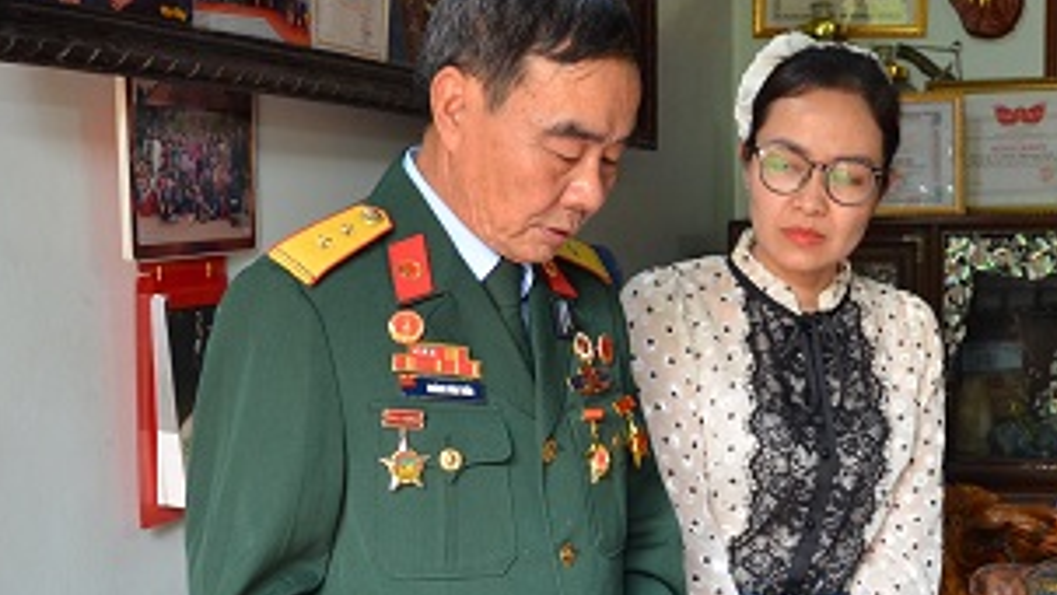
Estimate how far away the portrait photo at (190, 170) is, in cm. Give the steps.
Endpoints: (190, 82), (190, 256)
True span ≈ 23.8 cm
Span in the image = 256 − 82 = 174 px
Focal length ≈ 1800 px
Distance = focal length × true span / span in the image = 1800 × 23.8 / 174 = 246.2 cm
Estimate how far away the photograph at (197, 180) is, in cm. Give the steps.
Endpoints: (189, 82), (189, 256)
True span ≈ 23.8 cm
Span in the image = 256 − 82 = 174 px
Distance = focal length × true span / span in the image = 1800 × 23.8 / 174 = 246.2 cm
